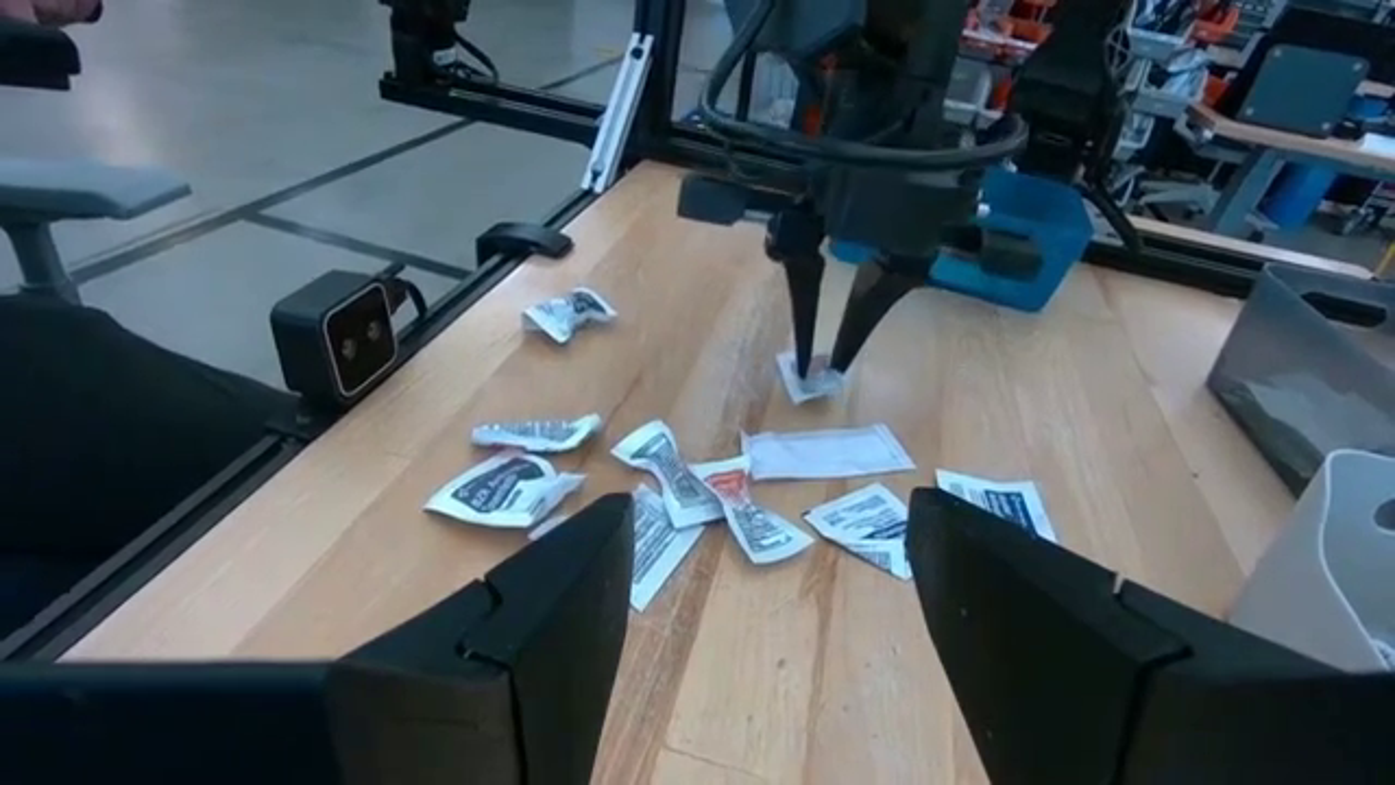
The white packet @ column 506, row 493 has a width of 0.054 m.
From the camera's viewpoint, the closer of the dark grey bin @ column 1300, row 382 and the white packet @ column 506, row 493 is the white packet.
The estimated depth of the blue bin @ column 1042, row 197 from the camera is 0.592 m.
